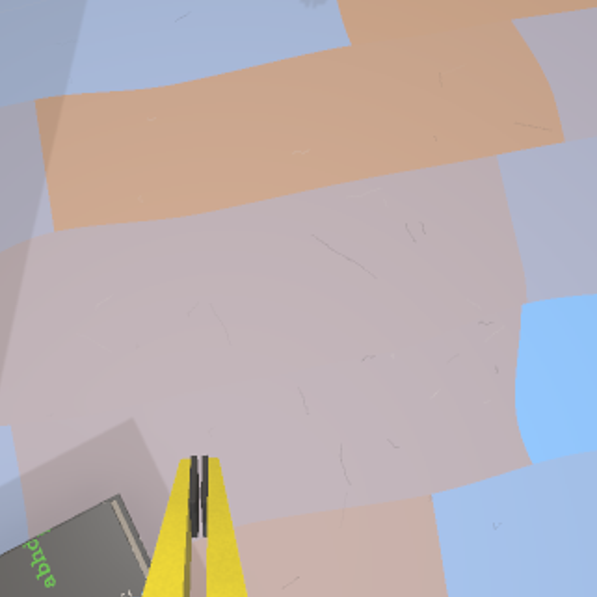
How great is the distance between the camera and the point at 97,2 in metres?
0.252

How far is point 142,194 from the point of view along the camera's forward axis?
0.244 metres

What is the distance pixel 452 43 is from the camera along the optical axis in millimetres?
255

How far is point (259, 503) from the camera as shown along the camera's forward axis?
23.2 centimetres

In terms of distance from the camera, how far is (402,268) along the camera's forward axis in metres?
0.244

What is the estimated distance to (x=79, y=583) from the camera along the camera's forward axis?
0.696 ft
